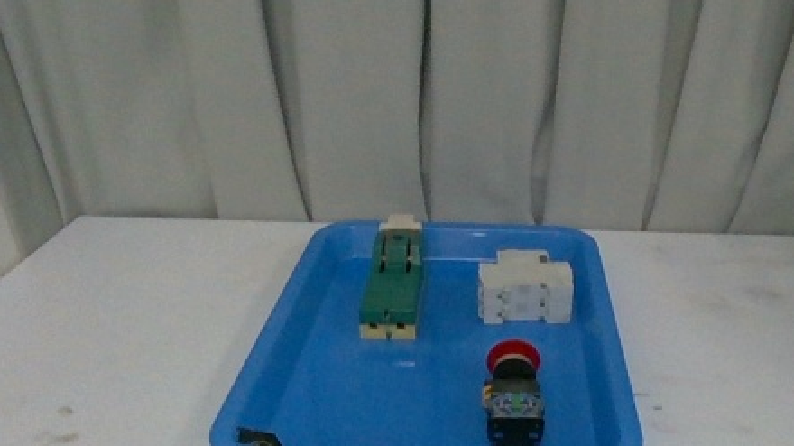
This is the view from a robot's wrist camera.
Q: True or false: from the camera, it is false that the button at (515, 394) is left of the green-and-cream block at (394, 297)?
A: true
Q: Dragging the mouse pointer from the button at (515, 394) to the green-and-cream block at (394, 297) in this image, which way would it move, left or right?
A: left
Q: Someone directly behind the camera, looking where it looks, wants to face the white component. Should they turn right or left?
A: right
